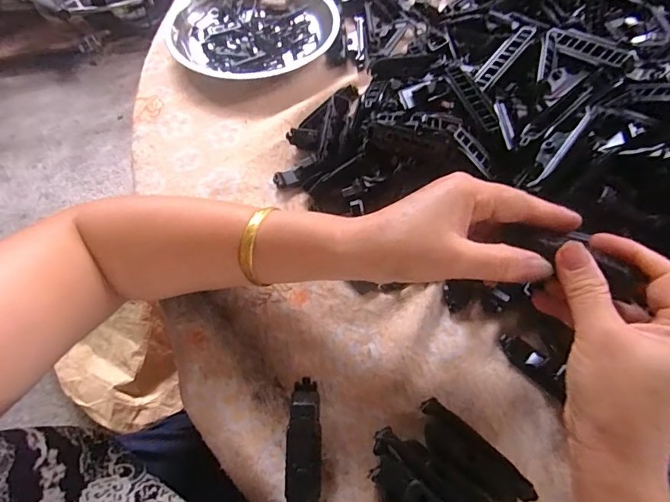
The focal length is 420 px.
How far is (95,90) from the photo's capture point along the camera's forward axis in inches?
58.91

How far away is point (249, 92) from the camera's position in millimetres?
442

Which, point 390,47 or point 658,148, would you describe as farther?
point 390,47

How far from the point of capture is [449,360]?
30.8 cm

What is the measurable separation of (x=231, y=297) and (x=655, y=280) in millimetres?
272

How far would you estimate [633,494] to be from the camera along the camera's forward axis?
0.19m

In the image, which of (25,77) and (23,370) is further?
(25,77)

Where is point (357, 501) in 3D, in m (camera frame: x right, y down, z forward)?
(0.014, 0.159, 0.265)

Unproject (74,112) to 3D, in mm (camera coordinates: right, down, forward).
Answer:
(-906, -482, 1456)

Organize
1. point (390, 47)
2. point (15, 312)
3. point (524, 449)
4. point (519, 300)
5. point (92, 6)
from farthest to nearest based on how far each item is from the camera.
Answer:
point (92, 6), point (390, 47), point (519, 300), point (524, 449), point (15, 312)

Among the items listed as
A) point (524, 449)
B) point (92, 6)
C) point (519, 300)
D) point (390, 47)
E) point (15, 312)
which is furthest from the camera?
point (92, 6)

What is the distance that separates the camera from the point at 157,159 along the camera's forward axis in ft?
1.31

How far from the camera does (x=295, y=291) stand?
333 millimetres

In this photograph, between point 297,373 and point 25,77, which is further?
point 25,77

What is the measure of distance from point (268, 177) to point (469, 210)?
204 millimetres

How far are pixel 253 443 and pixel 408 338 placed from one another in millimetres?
130

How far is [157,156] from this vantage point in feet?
1.31

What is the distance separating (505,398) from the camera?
0.974 feet

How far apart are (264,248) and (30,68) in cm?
181.5

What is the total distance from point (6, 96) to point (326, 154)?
1695 mm

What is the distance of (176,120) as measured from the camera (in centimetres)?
42.5

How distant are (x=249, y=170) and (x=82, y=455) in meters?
0.26

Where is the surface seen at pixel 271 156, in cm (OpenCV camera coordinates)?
(-6.0, -8.9, 39.9)
